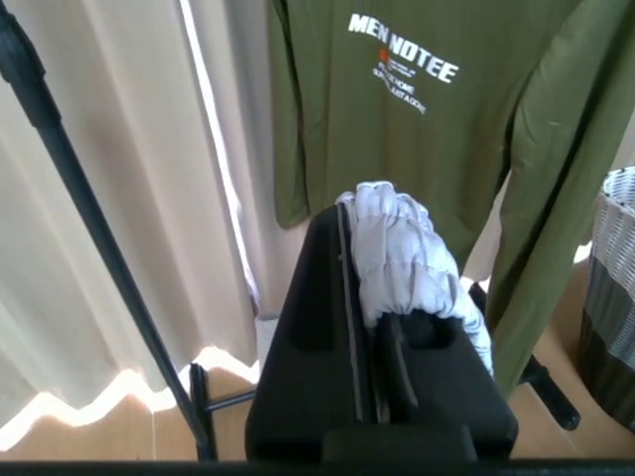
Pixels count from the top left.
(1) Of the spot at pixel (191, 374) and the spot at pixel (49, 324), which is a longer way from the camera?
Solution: The spot at pixel (191, 374) is deeper.
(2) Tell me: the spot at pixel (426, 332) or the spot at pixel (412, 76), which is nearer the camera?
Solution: The spot at pixel (426, 332) is nearer the lens.
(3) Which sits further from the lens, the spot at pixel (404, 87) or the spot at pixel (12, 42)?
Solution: The spot at pixel (404, 87), it's more distant.
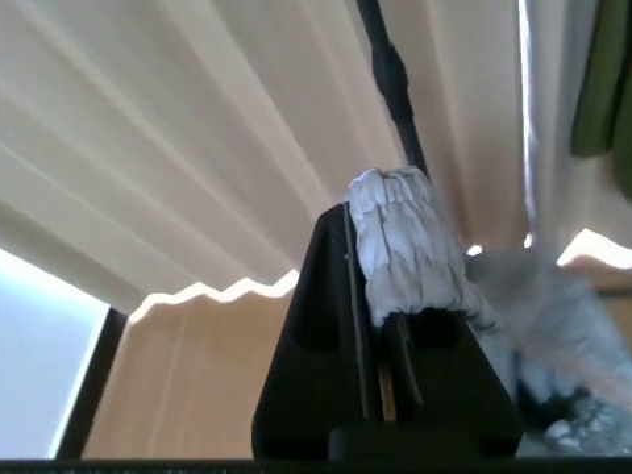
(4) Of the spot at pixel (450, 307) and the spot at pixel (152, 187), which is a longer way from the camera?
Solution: The spot at pixel (152, 187) is deeper.
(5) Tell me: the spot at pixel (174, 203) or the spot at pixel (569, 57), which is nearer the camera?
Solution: The spot at pixel (569, 57) is nearer the lens.
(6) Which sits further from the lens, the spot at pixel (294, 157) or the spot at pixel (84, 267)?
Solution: The spot at pixel (84, 267), it's more distant.
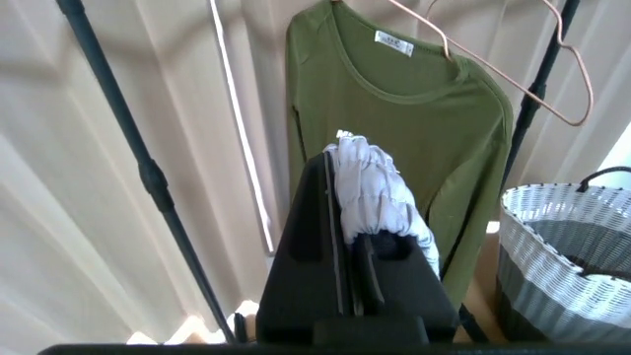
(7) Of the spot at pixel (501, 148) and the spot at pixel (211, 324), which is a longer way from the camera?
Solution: The spot at pixel (211, 324) is deeper.
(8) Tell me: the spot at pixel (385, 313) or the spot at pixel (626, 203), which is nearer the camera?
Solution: The spot at pixel (385, 313) is nearer the lens.
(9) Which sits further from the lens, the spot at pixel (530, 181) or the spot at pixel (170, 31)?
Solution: The spot at pixel (530, 181), it's more distant.
